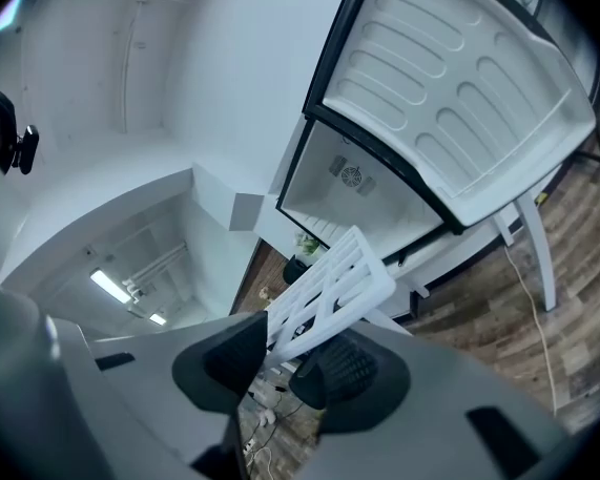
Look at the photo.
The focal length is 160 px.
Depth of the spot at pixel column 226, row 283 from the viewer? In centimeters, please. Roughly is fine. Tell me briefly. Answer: Approximately 240 cm.
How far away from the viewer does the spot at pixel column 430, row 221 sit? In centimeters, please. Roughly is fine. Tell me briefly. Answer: It's roughly 35 cm from the lens.
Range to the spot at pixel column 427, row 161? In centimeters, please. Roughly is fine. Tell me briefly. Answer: Looks like 24 cm.
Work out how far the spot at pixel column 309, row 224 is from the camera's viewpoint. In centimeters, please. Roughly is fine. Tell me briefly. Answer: Roughly 63 cm from the viewpoint.
